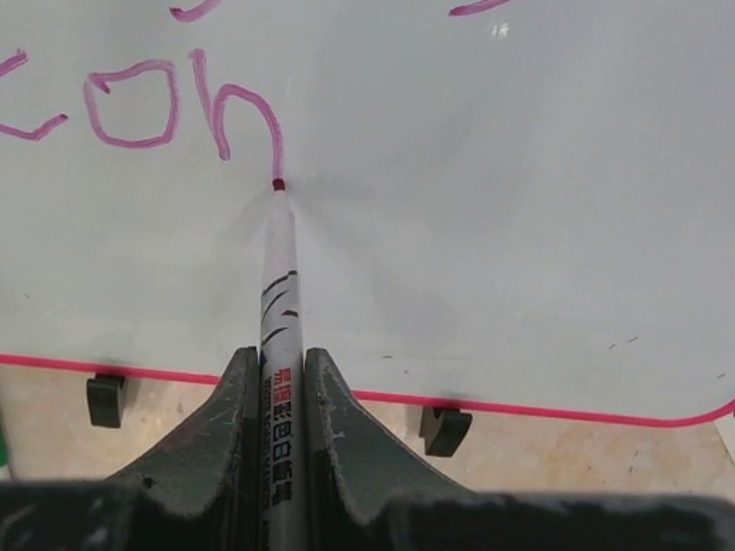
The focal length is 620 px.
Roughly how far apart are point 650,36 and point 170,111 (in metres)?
0.120

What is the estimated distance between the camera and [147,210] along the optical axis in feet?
0.617

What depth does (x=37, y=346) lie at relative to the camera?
9.62 inches

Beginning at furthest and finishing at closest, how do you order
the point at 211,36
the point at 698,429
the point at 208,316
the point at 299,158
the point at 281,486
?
the point at 698,429 > the point at 208,316 > the point at 299,158 > the point at 211,36 > the point at 281,486

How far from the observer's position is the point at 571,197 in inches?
7.44

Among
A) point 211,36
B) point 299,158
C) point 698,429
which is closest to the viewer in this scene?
point 211,36

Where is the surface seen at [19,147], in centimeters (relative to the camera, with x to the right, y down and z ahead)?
(-10.0, -3.7, 16.7)

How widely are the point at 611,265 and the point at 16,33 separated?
0.189 m

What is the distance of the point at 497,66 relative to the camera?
0.505 ft

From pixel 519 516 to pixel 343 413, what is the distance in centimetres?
6.6

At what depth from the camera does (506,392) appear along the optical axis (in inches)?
10.91

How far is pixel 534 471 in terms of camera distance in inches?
12.42

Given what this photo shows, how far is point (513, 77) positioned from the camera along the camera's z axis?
0.515 ft

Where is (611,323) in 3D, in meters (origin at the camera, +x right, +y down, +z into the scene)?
(0.090, 0.018, 0.239)

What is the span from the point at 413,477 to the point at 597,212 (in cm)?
14.3

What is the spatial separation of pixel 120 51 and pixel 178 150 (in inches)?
1.26

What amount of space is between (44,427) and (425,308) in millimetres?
187

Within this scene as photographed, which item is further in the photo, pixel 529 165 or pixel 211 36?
pixel 529 165

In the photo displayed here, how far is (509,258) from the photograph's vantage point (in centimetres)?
21.0

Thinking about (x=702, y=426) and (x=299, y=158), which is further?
(x=702, y=426)

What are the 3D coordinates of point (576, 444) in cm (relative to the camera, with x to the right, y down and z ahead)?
(10.3, 8.5, 31.9)

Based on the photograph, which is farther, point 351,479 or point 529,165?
point 529,165

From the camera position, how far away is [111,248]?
0.658 feet
